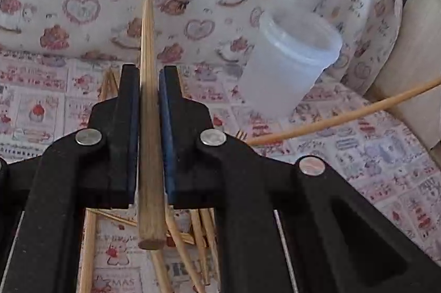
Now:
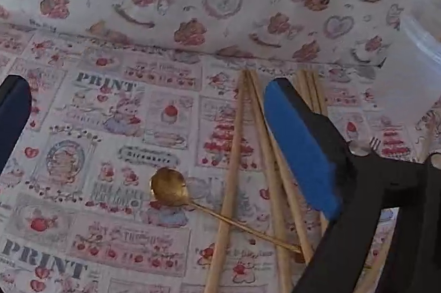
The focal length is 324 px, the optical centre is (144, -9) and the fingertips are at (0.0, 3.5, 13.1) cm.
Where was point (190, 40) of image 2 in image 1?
[55, 45]
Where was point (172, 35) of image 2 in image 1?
[38, 41]
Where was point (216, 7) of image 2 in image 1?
[75, 14]
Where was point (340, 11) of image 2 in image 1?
[199, 15]
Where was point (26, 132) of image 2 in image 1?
out of view
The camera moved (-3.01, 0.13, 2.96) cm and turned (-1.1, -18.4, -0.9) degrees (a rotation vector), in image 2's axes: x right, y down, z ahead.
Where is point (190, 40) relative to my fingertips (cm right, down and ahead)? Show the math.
In image 1: (55, 45)
Lens distortion: too large to triangulate
Estimated depth ≈ 30.5 cm
Right of the camera = (x − centre x) × depth / focal length = (190 − 144) × 30.5 / 324 = 4.3 cm
Down from the camera = (y − centre y) × depth / focal length = (40 − (-9)) × 30.5 / 324 = 4.6 cm
From the fingertips = (right, down, depth) − fingertips = (4.3, 4.6, 30.5) − (0.0, 3.5, 13.1) = (4.3, 1.1, 17.4) cm
Between the fingers? no
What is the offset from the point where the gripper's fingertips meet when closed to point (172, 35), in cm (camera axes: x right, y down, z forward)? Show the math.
In image 1: (38, 41)
Lens distortion: too large to triangulate
Estimated depth ≈ 30.5 cm
Right of the camera ≈ 2.7 cm
Down from the camera ≈ 4.3 cm
From the fingertips = (right, down, depth) − fingertips = (2.7, 4.3, 30.5) − (0.0, 3.5, 13.1) = (2.7, 0.8, 17.4) cm
Between the fingers? no
